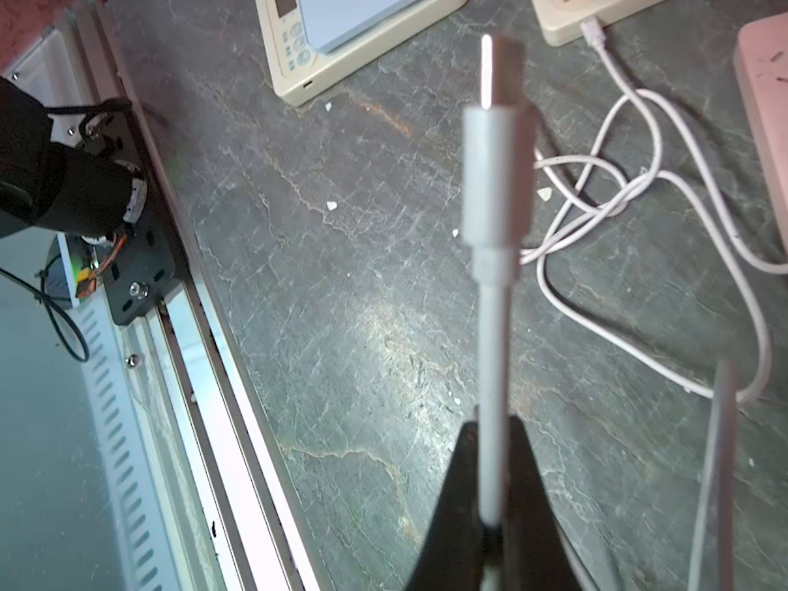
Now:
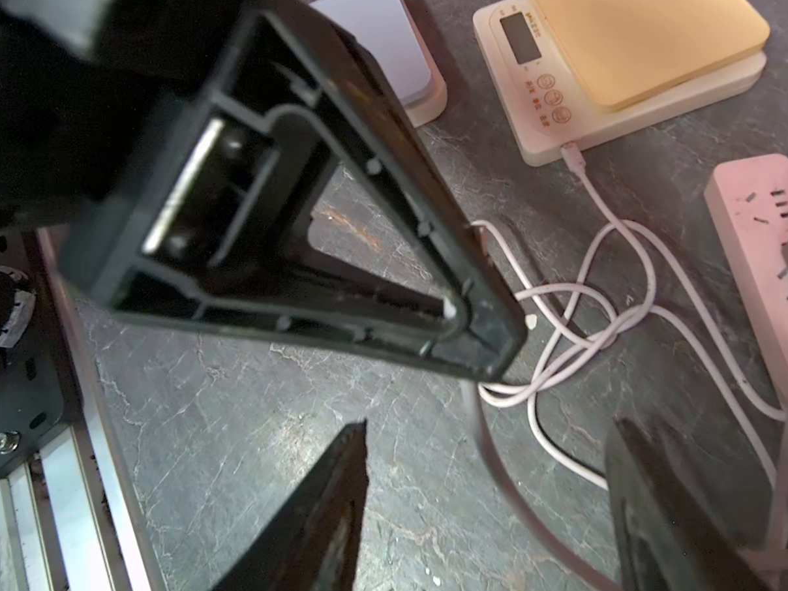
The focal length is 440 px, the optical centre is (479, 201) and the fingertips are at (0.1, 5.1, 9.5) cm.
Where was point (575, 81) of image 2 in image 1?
out of view
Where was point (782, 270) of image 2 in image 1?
out of view
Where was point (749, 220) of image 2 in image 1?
[771, 81]
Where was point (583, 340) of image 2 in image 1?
[594, 208]
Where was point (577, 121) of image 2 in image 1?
out of view
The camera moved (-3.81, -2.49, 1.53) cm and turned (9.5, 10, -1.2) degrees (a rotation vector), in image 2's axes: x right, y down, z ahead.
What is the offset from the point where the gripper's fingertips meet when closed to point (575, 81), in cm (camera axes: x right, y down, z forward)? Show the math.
Same point in image 1: out of view, so can't triangulate
Depth by eye ≈ 30.7 cm
Right of the camera ≈ 6.7 cm
Down from the camera ≈ -7.8 cm
From the fingertips = (right, down, depth) - fingertips = (6.7, -7.8, 30.7) - (0.1, 5.1, 9.5) = (6.6, -12.9, 21.2) cm
If I closed now, would that point be between the fingertips? no
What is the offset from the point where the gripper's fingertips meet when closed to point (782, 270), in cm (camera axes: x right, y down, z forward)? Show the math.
Same point in image 1: out of view, so can't triangulate
Depth by eye ≈ 22.9 cm
Right of the camera ≈ 15.8 cm
Down from the camera ≈ 3.4 cm
From the fingertips = (right, down, depth) - fingertips = (15.8, 3.4, 22.9) - (0.1, 5.1, 9.5) = (15.7, -1.7, 13.4) cm
If I closed now, would that point be between the fingertips? no
